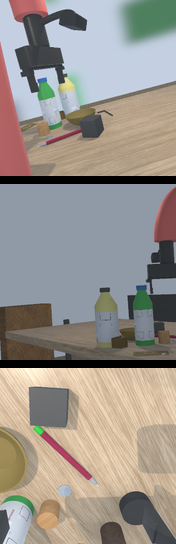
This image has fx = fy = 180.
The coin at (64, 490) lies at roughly 11 in from the camera.
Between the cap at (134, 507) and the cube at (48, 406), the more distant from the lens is the cap.
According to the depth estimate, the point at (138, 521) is 11 in from the camera.
